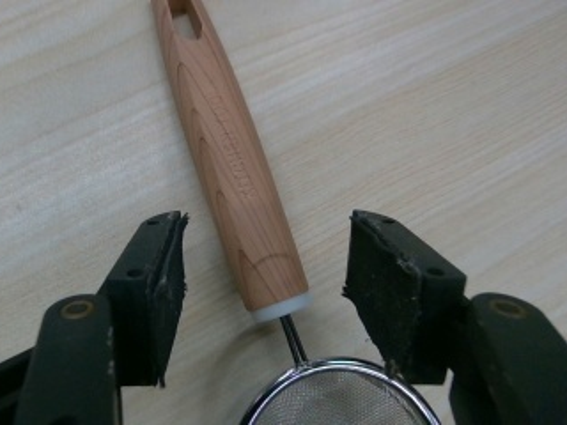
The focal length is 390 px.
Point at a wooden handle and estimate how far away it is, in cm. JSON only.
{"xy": [236, 181], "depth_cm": 11.9}
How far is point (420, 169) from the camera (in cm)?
15.4
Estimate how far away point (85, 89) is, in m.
0.137
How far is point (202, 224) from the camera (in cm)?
13.8
